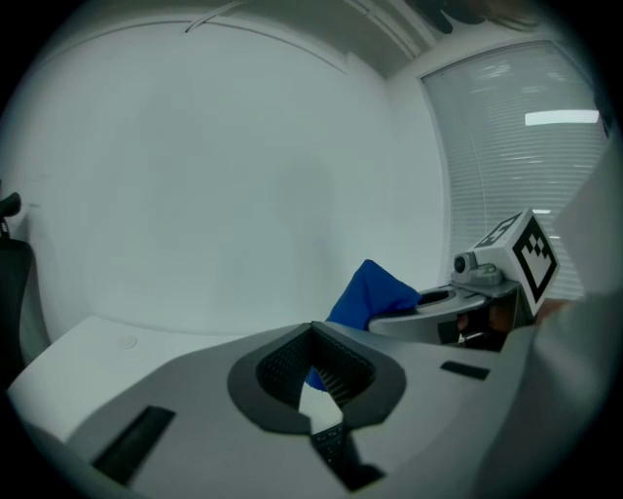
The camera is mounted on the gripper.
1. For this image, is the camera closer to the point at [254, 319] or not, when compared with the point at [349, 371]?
no
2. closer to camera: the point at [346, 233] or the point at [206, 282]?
It's the point at [206, 282].
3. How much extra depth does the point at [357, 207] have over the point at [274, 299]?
Around 17.4 centimeters, I think.
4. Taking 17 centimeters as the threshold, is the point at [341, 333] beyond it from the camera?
no
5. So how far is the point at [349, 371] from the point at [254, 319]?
That's roughly 37.1 centimeters.
